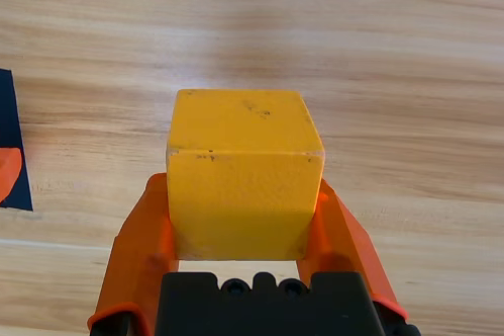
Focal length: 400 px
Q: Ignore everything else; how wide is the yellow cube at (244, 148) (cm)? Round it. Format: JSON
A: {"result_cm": 4}
